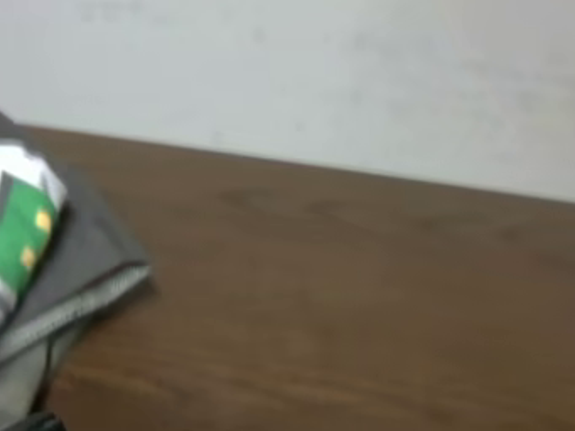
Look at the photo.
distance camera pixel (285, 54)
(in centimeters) 57.6 cm
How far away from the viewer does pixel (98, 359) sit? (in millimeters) 352 mm
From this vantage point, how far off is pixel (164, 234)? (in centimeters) 48.2 cm
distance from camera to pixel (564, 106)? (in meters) 0.589 m
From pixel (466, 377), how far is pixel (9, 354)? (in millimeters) 291 mm
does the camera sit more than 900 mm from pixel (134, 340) Nope
